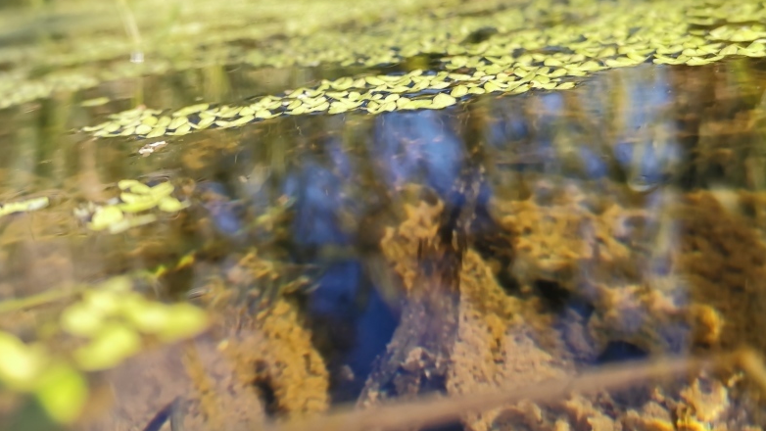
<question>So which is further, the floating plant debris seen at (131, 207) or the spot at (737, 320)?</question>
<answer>floating plant debris seen at (131, 207)</answer>
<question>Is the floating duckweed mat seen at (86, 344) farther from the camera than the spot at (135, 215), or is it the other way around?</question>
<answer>spot at (135, 215)</answer>
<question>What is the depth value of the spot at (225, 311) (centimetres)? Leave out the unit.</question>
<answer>11</answer>
